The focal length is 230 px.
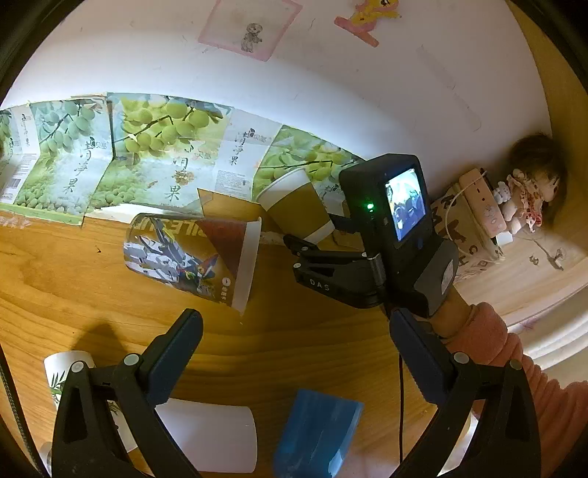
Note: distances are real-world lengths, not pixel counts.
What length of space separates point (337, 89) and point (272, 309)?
0.250 m

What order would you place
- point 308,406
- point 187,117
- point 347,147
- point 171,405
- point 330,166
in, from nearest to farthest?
1. point 171,405
2. point 308,406
3. point 187,117
4. point 347,147
5. point 330,166

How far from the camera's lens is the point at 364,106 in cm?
21.6

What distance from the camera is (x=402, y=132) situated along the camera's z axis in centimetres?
24.7

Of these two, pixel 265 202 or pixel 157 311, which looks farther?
pixel 265 202

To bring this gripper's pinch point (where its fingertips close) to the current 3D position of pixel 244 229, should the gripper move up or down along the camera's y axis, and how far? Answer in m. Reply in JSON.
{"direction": "up", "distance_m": 0.047}

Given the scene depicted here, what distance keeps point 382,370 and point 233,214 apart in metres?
0.294

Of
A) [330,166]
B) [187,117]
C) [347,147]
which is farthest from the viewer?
[330,166]

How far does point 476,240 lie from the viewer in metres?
0.283

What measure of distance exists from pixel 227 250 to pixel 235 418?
0.134m

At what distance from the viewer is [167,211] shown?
227 millimetres

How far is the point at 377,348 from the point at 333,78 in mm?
341

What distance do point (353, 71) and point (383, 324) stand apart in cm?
33.4

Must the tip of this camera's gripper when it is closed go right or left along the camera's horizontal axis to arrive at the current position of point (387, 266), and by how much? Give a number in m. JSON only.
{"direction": "right", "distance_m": 0.066}

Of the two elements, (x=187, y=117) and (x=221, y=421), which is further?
(x=187, y=117)

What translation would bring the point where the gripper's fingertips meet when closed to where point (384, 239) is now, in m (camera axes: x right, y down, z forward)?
(0.059, -0.038, 0.010)

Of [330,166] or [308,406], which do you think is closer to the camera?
[308,406]

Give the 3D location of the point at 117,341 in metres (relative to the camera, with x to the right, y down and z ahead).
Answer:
(-0.164, 0.089, 0.148)

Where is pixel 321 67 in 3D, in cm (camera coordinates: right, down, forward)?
(2.6, -17.6, 17.3)

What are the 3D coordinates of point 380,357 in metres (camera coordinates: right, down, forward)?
(0.123, 0.159, 0.277)

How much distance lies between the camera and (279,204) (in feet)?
0.853

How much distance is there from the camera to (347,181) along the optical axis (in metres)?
0.142

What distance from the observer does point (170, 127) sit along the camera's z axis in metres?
0.210

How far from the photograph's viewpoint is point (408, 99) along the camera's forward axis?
20.1cm

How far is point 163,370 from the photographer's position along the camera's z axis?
0.222ft

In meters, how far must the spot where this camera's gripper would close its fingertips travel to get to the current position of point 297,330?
0.128

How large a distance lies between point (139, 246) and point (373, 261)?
18.8cm
